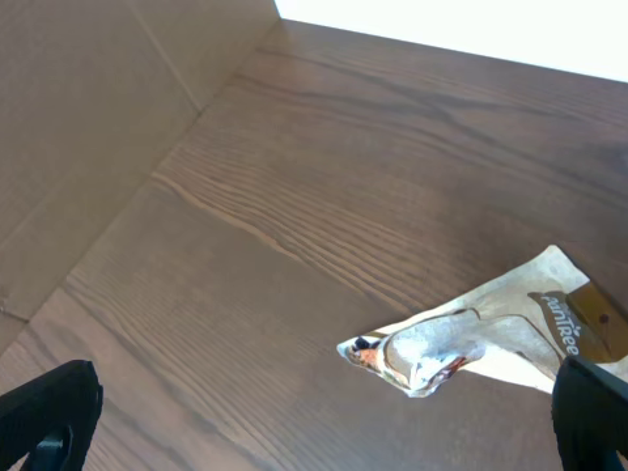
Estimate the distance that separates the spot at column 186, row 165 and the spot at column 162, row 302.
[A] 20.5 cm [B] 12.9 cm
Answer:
[A] 20.5 cm
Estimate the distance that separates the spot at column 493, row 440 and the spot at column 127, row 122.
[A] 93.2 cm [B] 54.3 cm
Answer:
[B] 54.3 cm
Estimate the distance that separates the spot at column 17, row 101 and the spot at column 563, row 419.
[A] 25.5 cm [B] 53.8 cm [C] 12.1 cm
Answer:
[B] 53.8 cm
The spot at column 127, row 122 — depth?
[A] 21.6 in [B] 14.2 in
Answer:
[A] 21.6 in
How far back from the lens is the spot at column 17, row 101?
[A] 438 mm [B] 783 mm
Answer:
[A] 438 mm
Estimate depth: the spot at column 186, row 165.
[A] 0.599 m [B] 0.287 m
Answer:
[A] 0.599 m
